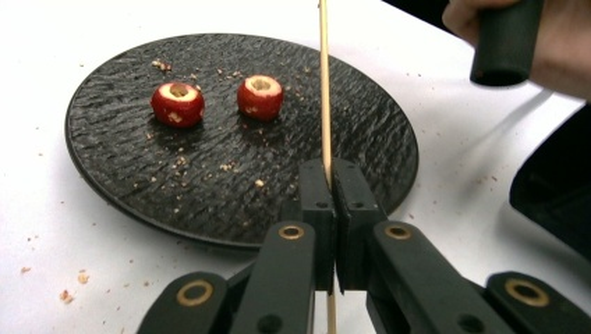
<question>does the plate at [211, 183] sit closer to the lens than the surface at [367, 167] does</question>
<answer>Yes</answer>
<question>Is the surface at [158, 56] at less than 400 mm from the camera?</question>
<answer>Yes</answer>
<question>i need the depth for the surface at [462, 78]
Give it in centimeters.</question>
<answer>It's roughly 34.5 cm from the lens.</answer>
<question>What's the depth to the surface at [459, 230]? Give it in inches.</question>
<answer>7.1 in or so.</answer>
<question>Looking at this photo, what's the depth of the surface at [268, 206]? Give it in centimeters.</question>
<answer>Maybe 14.9 cm.</answer>
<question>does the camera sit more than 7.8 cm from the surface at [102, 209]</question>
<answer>Yes</answer>
